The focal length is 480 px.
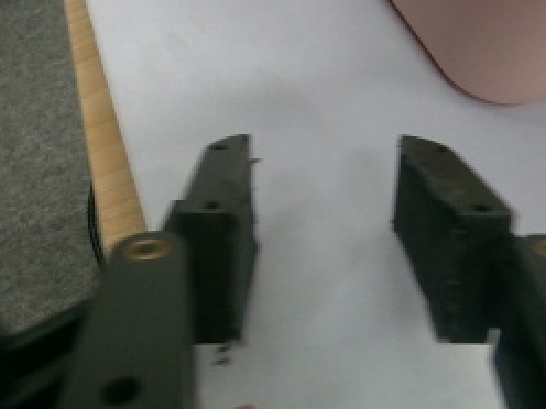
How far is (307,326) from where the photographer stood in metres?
0.115

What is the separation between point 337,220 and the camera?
4.83 inches

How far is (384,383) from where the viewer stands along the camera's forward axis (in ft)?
0.356

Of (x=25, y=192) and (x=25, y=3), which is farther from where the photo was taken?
(x=25, y=3)

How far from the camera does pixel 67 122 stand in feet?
3.117

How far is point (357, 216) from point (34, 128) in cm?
97.1

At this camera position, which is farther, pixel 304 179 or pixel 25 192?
pixel 25 192

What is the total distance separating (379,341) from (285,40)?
4.05 inches

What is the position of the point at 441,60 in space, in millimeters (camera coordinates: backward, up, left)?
(-149, 46, -54)

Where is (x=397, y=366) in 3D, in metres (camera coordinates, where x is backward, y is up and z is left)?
(-0.106, -0.036, -0.028)

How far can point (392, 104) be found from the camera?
0.146 meters

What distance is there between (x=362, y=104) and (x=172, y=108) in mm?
58

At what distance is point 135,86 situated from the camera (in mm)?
149

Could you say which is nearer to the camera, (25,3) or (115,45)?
(115,45)

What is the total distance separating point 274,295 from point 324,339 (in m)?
0.016

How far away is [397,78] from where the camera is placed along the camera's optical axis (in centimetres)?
15.1

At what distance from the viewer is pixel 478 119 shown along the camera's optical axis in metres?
0.144
